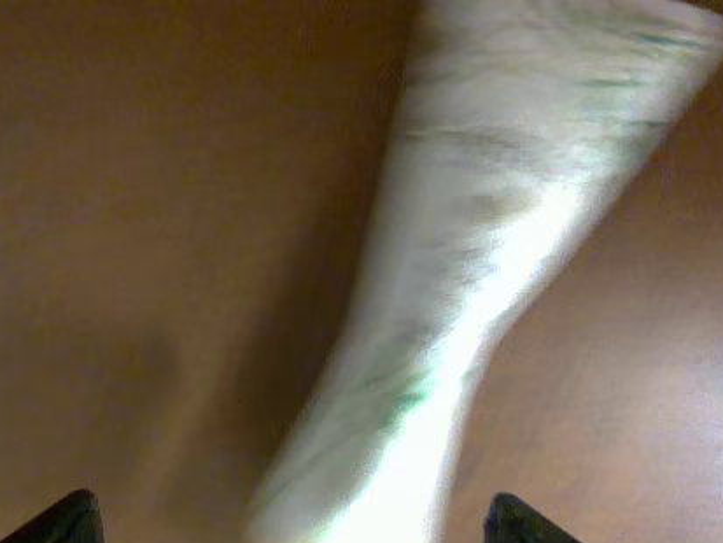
Question: The white Pantene tube at (x=552, y=81), left of the hand or right of it?
Answer: right

Question: Still short of the white Pantene tube at (x=552, y=81) after the jaws advance 7.7 centimetres straight ahead? Write 1 for yes and 0 for no.
Answer: 1

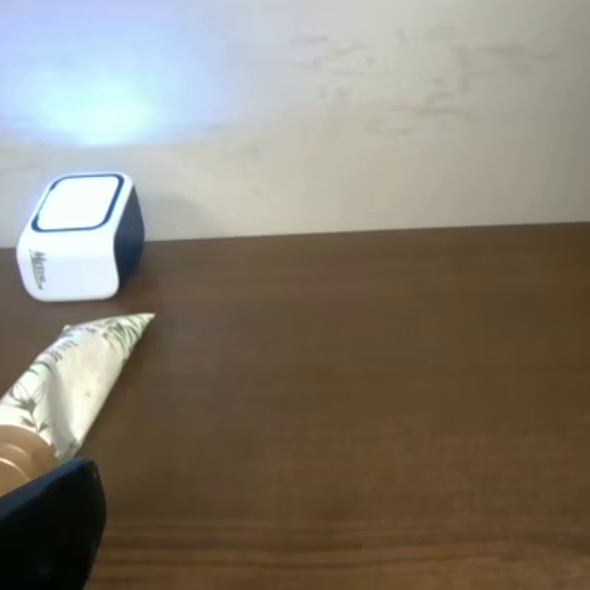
Question: The white Pantene tube at (x=31, y=431), left of the hand or right of it?
Answer: left

Question: Still short of the white Pantene tube at (x=31, y=431) after the jaws advance 20 centimetres straight ahead? Write 1 for yes and 0 for no.
Answer: 0

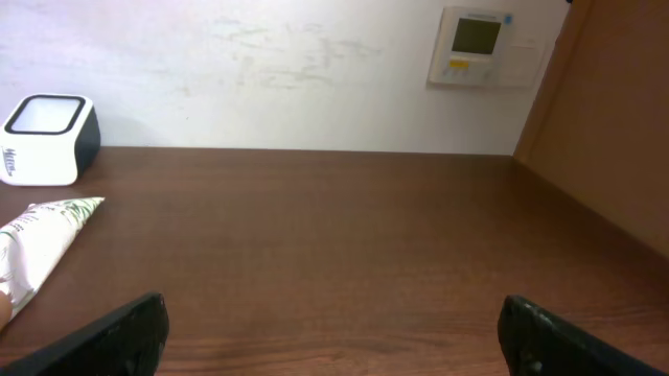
Question: The white Pantene tube at (x=38, y=235), left of the hand or right of it?
Answer: left

Question: Still short of the white Pantene tube at (x=38, y=235) after the jaws advance 27 centimetres straight ahead? Write 1 for yes and 0 for no.
Answer: 0

